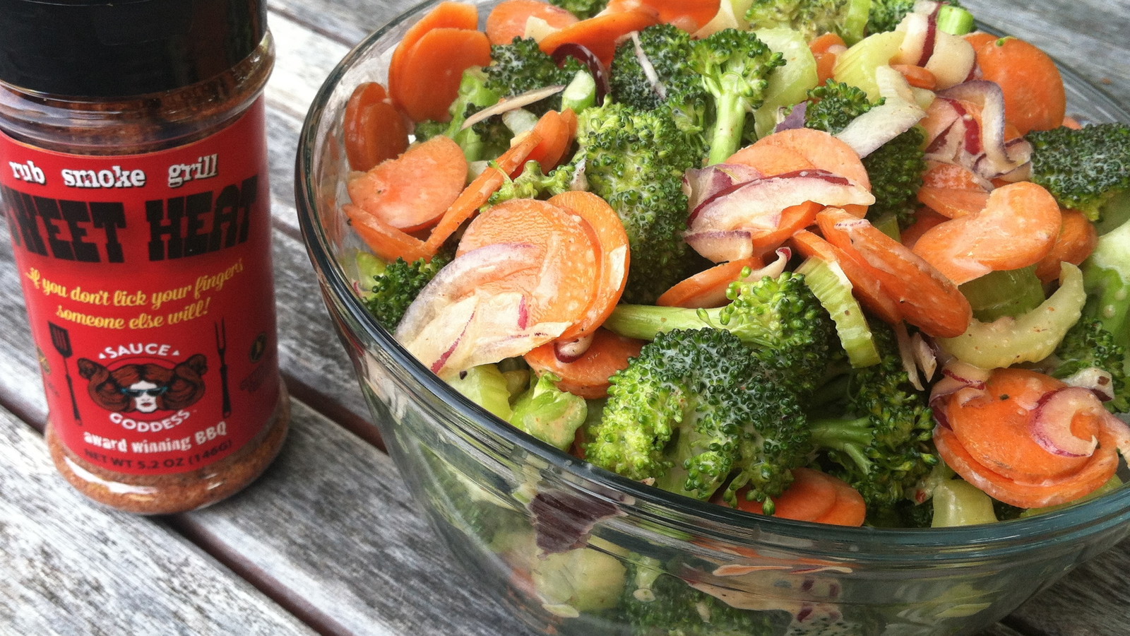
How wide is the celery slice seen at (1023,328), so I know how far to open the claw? Approx. 1.1 cm.
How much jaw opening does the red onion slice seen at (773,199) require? Approx. 1.1 cm.
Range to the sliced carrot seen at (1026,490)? Approx. 31.3 cm.
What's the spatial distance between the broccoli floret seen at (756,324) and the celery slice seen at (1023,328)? Approx. 6.1 cm.
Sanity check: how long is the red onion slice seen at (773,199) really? Approx. 4.0 cm.
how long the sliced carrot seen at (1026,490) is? Approx. 3.5 cm.
